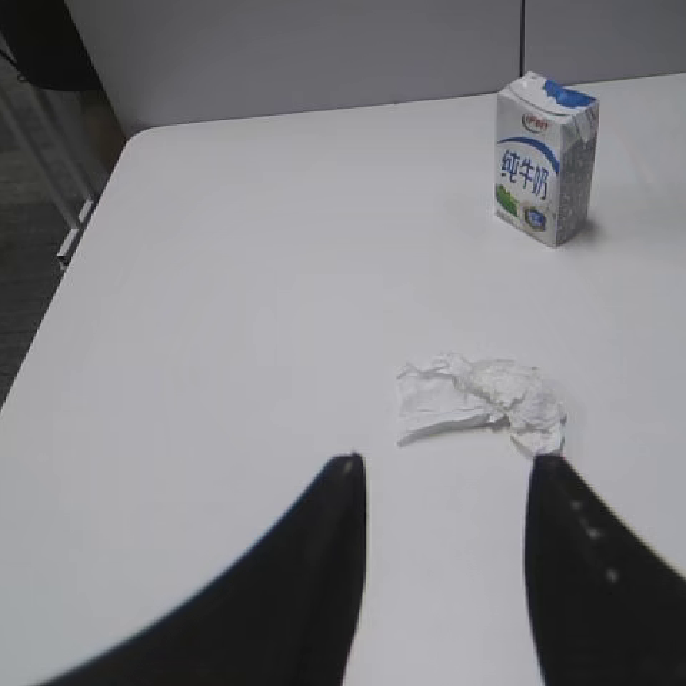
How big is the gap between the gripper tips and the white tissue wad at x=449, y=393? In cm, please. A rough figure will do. Around 32 cm to the white tissue wad at x=449, y=393.
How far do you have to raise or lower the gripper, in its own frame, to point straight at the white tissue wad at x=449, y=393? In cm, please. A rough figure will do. The up/down move of the end effector in its own frame that lines it up with the white tissue wad at x=449, y=393 is 12 cm down.
